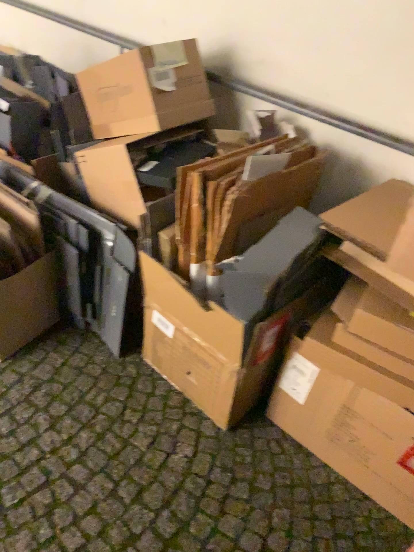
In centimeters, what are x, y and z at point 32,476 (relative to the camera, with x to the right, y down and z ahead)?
(-49, 59, 129)

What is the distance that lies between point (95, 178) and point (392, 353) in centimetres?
110

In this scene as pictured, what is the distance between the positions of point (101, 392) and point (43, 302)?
38 centimetres

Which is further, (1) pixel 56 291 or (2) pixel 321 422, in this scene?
(1) pixel 56 291

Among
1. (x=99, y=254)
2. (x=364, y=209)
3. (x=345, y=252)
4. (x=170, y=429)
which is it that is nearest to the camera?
(x=345, y=252)

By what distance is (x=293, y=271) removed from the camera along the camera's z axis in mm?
1167

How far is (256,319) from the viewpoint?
118cm

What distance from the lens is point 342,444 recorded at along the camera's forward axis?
53.1 inches

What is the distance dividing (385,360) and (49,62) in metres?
2.12

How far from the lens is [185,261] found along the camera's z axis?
1.29m

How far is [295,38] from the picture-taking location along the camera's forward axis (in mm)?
1453

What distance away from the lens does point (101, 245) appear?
1.54 m

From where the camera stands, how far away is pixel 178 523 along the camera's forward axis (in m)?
1.24

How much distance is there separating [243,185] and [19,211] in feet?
2.63

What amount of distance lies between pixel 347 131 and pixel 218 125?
1.76 feet

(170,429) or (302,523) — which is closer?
(302,523)

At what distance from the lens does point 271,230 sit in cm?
126

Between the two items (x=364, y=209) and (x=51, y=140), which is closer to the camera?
(x=364, y=209)

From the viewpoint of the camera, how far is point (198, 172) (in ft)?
4.06

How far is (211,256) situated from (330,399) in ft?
1.75

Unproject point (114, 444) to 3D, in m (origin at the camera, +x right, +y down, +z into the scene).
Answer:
(-0.28, 0.53, 1.40)

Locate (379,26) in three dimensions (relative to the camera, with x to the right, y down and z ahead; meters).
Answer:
(0.49, -0.69, 1.29)

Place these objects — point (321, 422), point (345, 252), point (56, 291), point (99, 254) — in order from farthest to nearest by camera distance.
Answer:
point (56, 291) → point (99, 254) → point (321, 422) → point (345, 252)
